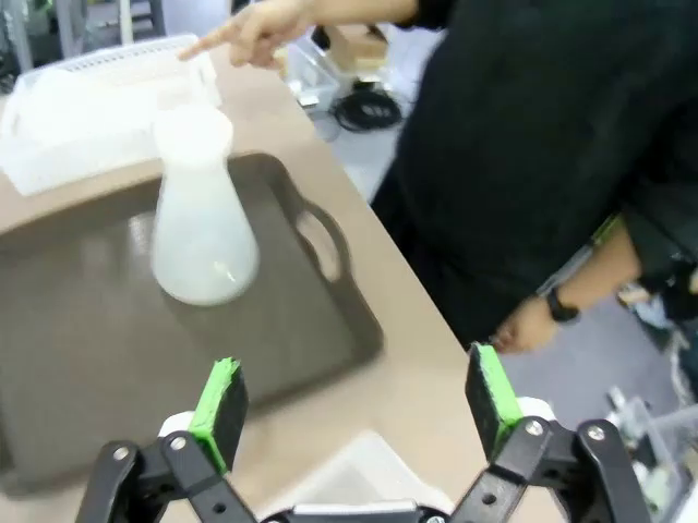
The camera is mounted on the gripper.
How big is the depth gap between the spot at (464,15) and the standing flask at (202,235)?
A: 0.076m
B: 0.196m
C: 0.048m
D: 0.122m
A
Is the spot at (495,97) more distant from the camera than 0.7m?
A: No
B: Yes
A
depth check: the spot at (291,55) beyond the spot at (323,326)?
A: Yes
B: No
A
